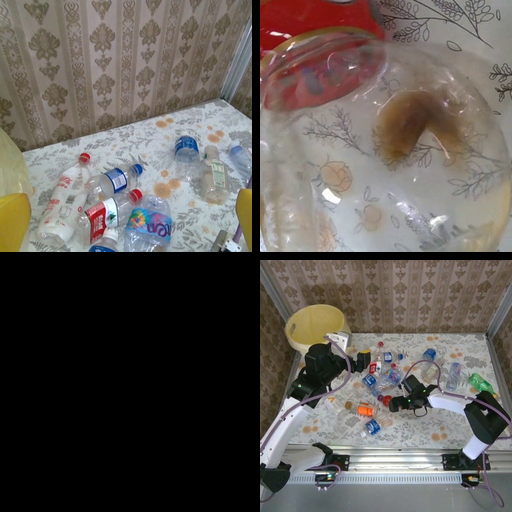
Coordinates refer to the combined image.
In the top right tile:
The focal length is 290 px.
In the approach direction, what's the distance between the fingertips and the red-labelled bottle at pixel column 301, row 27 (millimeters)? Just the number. 25
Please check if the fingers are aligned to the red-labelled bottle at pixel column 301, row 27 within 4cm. No
